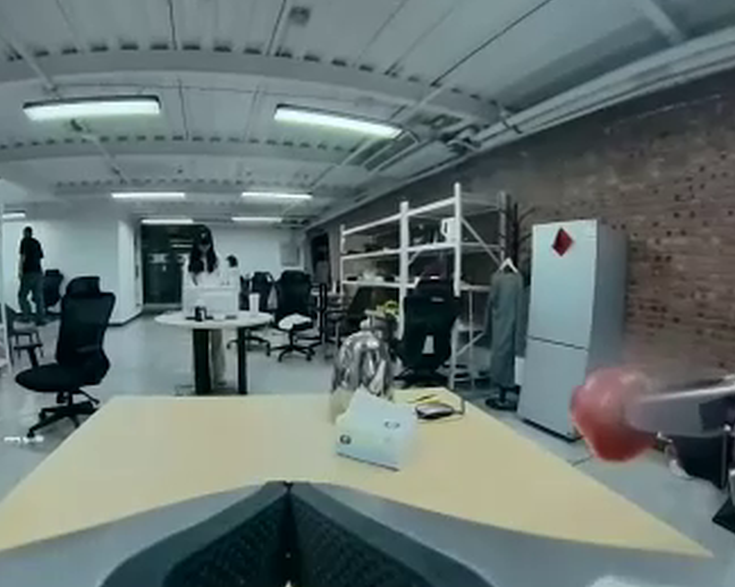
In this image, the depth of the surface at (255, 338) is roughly 479.5 cm.
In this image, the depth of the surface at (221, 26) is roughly 187.7 cm.
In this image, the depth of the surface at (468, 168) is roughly 388.9 cm.
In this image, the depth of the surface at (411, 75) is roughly 277.4 cm.
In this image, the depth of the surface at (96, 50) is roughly 172.6 cm.
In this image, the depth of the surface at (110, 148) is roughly 322.2 cm.
